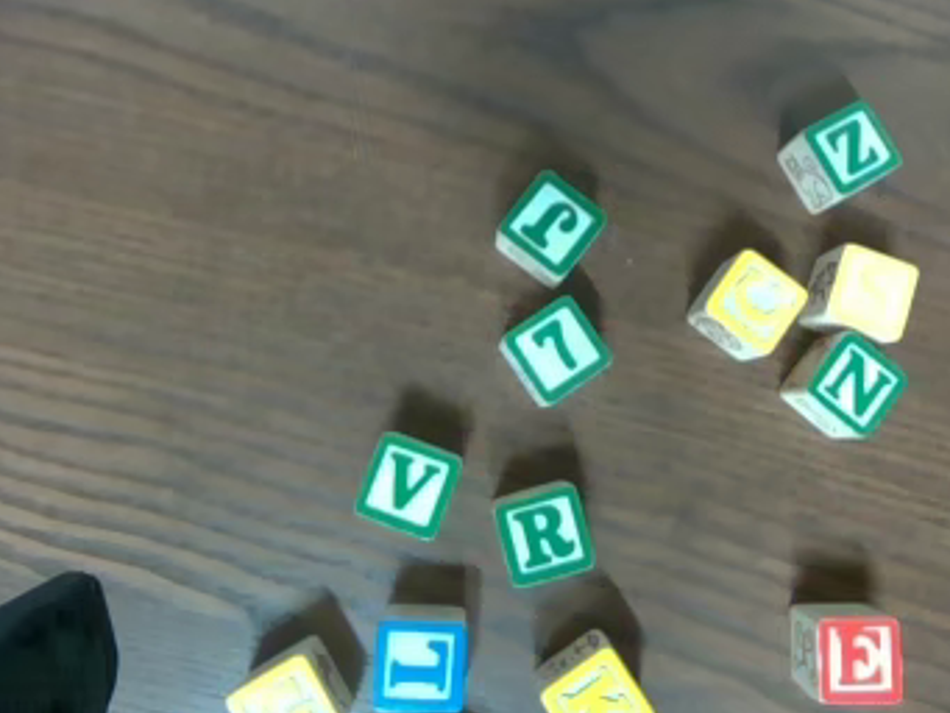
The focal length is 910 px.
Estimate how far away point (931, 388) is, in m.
0.368
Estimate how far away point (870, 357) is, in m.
0.336
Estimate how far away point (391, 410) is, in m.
0.351
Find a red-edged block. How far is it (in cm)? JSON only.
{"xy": [848, 669], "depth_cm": 32.0}
